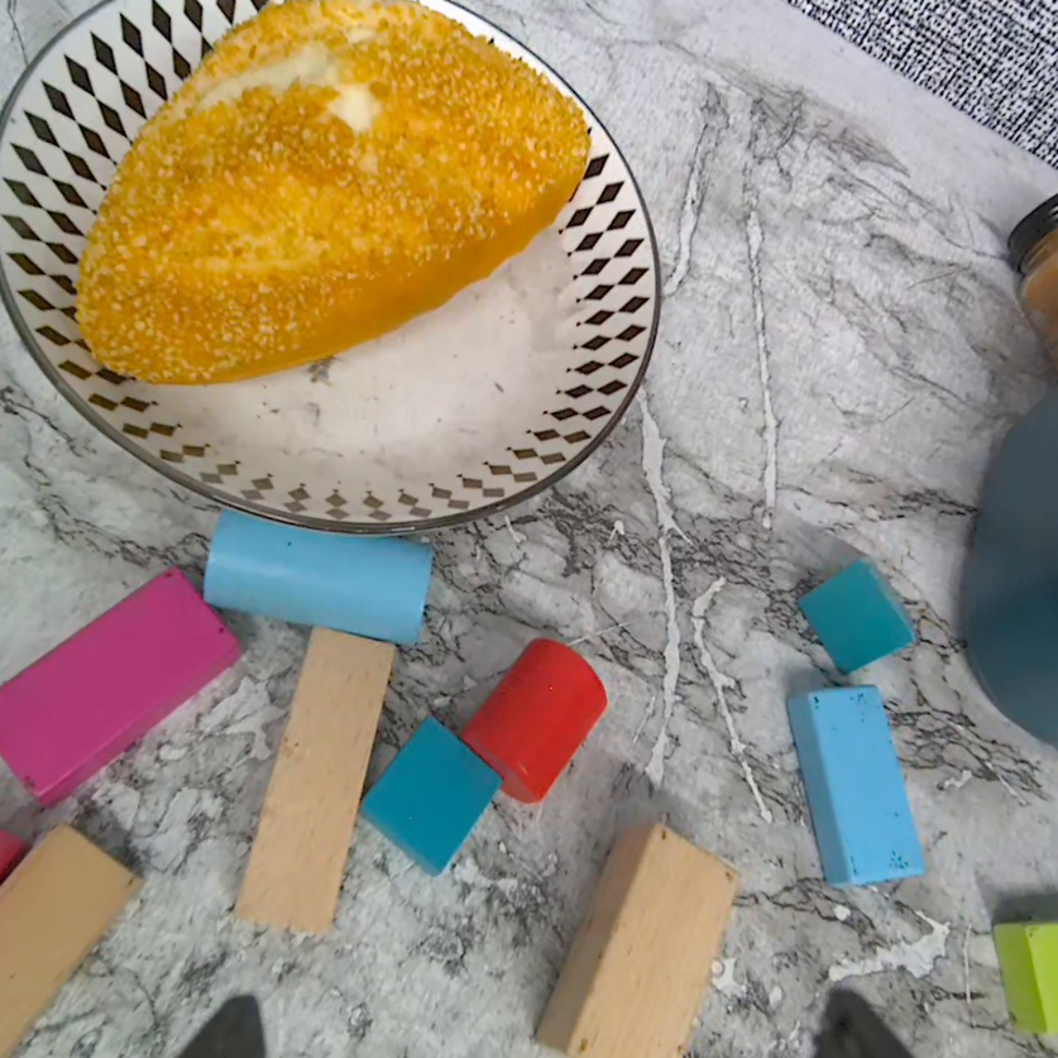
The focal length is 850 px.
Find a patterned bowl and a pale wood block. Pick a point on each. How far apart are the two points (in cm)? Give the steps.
Patterned bowl: at (413, 434), depth ≈ 27.6 cm
Pale wood block: at (632, 987), depth ≈ 21.5 cm
Difference across the image ≈ 15.3 cm
Depth difference = 27.6 − 21.5 = 6.1 cm
Distance = √(difference across the image² + depth difference²) = √(15.3² + 6.1²) = 16.5 cm
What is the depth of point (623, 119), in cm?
36.4
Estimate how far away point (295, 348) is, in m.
0.233
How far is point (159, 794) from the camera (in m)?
0.227
